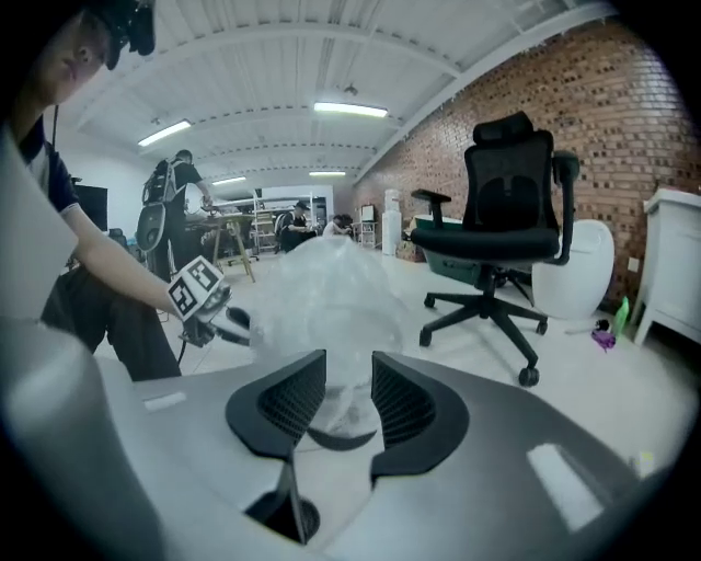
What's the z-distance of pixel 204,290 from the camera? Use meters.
Approximately 0.22 metres.
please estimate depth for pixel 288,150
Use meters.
Approximately 3.81 metres.
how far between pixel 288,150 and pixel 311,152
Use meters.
Approximately 0.66 metres.
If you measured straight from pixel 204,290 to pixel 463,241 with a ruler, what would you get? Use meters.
Approximately 0.62 metres.
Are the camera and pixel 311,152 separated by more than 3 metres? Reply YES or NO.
YES.
